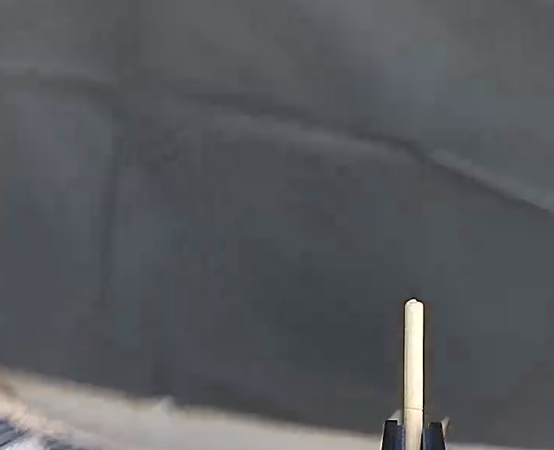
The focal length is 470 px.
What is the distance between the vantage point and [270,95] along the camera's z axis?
0.281 m

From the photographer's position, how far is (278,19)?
10.13 inches

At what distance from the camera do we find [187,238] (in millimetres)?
338

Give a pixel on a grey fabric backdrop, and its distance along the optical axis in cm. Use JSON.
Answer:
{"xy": [410, 129], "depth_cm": 28.3}

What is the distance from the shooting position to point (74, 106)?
292mm

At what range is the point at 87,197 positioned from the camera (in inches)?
12.85

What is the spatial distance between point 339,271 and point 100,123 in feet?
0.662

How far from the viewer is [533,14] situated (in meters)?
0.235

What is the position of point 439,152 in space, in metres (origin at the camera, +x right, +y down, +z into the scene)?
(0.101, -0.049, 0.289)

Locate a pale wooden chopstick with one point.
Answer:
(411, 359)

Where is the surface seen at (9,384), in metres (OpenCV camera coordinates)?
(-0.307, 0.149, 0.441)

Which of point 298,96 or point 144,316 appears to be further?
point 144,316

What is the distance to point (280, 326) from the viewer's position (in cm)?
37.8

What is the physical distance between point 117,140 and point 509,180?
264 mm

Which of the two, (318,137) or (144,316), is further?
(144,316)

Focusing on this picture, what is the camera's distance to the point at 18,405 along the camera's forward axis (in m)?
0.430

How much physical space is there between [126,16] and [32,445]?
357 millimetres

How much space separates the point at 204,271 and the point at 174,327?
2.64 inches
